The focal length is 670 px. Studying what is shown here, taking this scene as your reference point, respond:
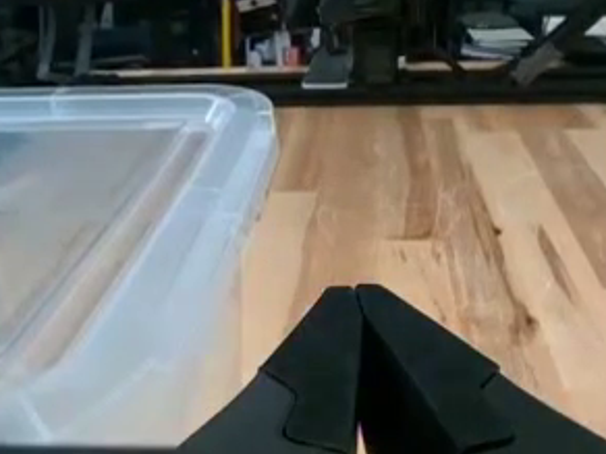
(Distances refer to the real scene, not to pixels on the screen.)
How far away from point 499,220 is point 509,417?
17.51 inches

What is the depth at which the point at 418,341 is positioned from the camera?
0.275 feet

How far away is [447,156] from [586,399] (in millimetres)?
311

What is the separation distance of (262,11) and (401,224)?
0.715 feet

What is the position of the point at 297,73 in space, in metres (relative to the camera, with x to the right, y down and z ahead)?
(-0.007, -0.187, 0.811)

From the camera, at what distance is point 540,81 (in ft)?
2.436

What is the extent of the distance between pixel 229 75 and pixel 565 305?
55.1cm

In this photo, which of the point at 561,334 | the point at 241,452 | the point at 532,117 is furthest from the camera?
the point at 532,117

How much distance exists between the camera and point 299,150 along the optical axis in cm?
63.7

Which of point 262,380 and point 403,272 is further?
point 403,272

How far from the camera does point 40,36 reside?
2.904 m

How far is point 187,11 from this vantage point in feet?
7.599

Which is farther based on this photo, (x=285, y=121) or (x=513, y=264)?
(x=285, y=121)

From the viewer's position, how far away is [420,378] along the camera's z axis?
0.240ft

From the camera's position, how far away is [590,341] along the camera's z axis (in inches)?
14.49

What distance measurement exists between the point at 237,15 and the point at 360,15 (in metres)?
0.112

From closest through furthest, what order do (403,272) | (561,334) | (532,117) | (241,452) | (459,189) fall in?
(241,452)
(561,334)
(403,272)
(459,189)
(532,117)

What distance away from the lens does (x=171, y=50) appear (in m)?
2.468

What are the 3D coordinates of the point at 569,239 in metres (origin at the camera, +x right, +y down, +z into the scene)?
(0.182, 0.008, 0.466)

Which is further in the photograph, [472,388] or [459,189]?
[459,189]

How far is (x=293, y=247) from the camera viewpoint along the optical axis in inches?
18.53

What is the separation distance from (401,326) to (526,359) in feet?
0.964

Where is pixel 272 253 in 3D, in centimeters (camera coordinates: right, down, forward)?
(-2.1, 1.8, 46.6)
